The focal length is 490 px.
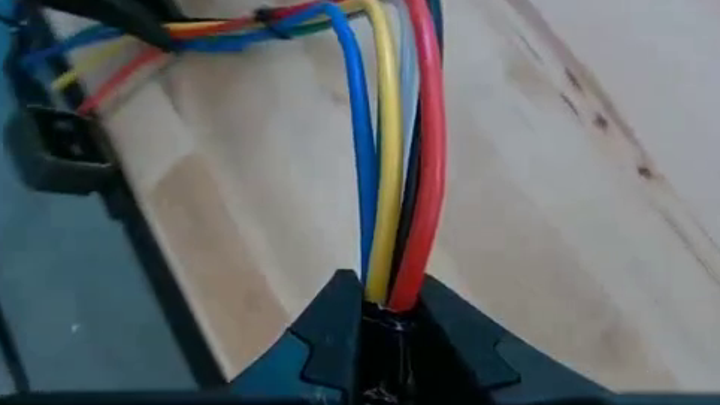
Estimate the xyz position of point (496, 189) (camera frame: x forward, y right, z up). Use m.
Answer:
(0.223, 0.062, 0.006)

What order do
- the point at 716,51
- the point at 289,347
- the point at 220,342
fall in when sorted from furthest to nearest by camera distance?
1. the point at 220,342
2. the point at 716,51
3. the point at 289,347

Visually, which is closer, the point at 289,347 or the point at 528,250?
the point at 289,347

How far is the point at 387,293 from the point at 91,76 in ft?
1.042

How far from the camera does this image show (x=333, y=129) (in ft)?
0.837

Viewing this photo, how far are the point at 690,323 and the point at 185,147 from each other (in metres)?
0.267

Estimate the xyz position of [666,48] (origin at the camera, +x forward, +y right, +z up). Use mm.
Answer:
(203, 125, 63)

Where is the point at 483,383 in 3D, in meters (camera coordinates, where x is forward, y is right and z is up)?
(0.062, 0.016, -0.023)

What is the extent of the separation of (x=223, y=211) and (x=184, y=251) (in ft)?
0.119

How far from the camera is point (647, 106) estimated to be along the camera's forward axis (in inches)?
8.03

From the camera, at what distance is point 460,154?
23.0 centimetres

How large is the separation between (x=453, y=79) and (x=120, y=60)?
0.725 feet

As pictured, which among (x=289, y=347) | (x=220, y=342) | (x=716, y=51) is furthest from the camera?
(x=220, y=342)

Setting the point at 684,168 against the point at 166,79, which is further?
the point at 166,79

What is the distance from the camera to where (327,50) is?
0.853 feet

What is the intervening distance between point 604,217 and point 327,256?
0.129 m

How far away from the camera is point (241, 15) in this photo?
282mm

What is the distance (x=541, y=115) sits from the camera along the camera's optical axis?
8.61 inches

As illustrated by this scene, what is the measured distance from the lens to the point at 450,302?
0.087m

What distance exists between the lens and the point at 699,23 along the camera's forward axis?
0.199 m

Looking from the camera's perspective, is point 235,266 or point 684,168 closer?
point 684,168

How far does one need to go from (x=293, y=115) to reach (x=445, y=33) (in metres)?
0.089

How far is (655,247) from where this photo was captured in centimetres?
20.0
